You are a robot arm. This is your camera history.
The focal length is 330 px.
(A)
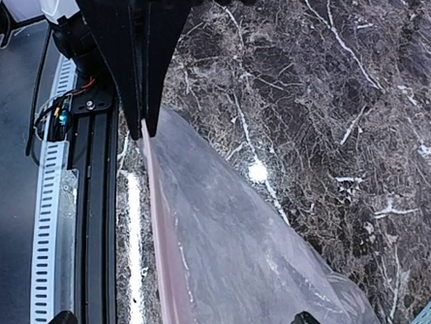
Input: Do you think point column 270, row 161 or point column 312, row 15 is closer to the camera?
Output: I'd say point column 270, row 161.
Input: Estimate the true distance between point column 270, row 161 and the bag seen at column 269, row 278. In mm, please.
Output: It comes to 155 mm.
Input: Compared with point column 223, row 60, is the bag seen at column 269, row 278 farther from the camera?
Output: no
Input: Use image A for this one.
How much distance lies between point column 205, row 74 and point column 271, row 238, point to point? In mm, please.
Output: Roughly 275 mm.
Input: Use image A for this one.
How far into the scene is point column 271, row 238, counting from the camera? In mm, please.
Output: That's 396 mm.
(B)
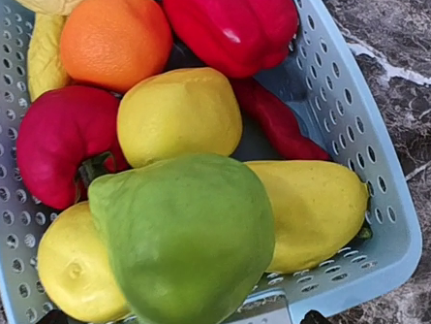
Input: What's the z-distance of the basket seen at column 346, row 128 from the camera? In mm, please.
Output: It's about 167 mm away.
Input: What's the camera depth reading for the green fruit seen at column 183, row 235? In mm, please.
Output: Around 100 mm.
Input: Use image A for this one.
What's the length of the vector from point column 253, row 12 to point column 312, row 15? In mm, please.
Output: approx 112 mm
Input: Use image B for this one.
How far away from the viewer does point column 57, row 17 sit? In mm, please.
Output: I'd say 217 mm.
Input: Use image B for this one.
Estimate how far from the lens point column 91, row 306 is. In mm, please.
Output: Approximately 152 mm.
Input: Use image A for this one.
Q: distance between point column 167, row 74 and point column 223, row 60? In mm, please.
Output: It's about 93 mm.
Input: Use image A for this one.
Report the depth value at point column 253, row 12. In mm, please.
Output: Point column 253, row 12 sits about 577 mm away.
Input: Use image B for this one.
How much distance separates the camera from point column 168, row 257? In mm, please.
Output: About 99 mm from the camera.
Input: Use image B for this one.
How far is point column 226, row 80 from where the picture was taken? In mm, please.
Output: The camera is 186 mm from point column 226, row 80.
